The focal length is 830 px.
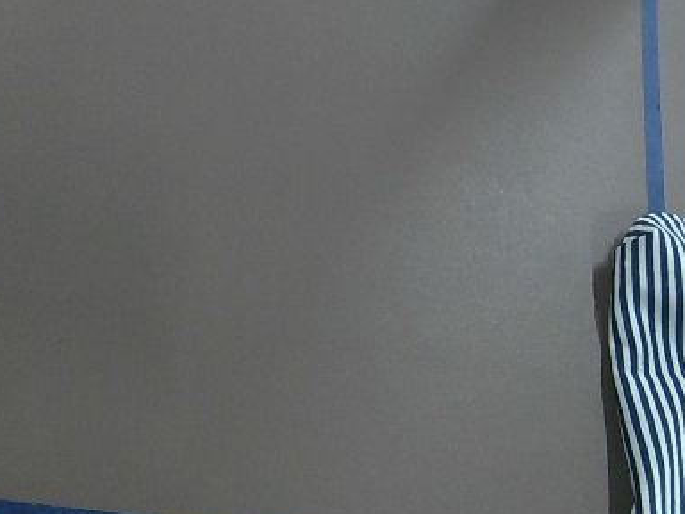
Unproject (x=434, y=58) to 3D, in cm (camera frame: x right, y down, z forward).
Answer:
(4.6, -9.9, 41.2)

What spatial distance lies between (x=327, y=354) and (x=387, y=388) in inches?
1.15

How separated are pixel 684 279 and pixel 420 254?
12.8cm

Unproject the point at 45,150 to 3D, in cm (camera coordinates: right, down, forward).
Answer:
(-12.3, -4.4, 34.9)

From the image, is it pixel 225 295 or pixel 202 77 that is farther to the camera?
pixel 202 77

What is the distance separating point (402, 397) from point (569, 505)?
8.5 centimetres

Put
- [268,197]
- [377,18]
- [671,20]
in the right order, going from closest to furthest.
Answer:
[268,197] < [377,18] < [671,20]

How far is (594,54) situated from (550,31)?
27 millimetres

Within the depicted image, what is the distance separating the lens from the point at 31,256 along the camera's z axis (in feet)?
1.094

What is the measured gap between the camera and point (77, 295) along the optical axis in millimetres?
332

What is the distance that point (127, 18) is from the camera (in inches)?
14.94

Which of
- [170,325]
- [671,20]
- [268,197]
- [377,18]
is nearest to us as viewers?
[170,325]

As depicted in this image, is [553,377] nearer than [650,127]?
Yes

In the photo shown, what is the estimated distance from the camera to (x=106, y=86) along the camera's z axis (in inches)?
14.40

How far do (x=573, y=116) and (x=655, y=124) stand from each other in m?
0.048

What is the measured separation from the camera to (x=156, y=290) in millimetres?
340

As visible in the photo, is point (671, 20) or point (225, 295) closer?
point (225, 295)

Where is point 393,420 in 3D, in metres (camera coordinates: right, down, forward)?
(0.021, 0.068, 0.343)

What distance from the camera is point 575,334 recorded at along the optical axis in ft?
1.237

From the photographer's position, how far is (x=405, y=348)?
35.5 cm

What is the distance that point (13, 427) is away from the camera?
0.311 metres

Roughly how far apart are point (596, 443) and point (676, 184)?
0.147m

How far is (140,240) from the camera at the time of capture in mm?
346
